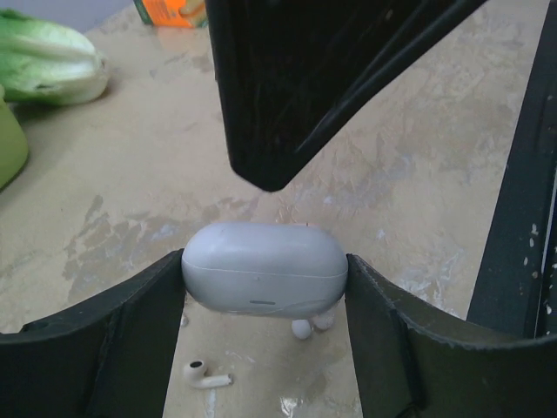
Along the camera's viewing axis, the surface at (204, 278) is 12.6 centimetres out.
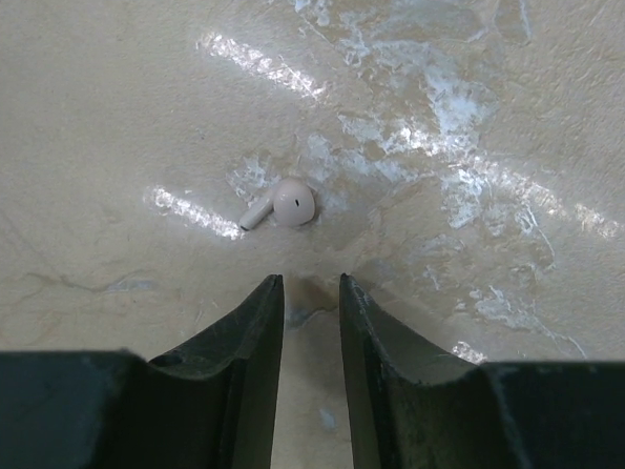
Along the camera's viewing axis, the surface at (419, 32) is 14.6 centimetres out.
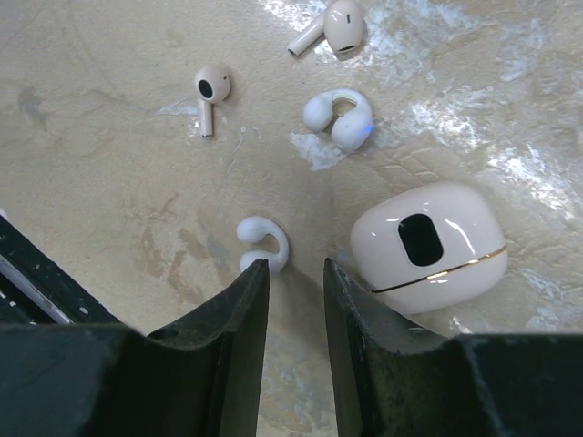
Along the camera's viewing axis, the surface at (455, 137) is 13.8 centimetres out.
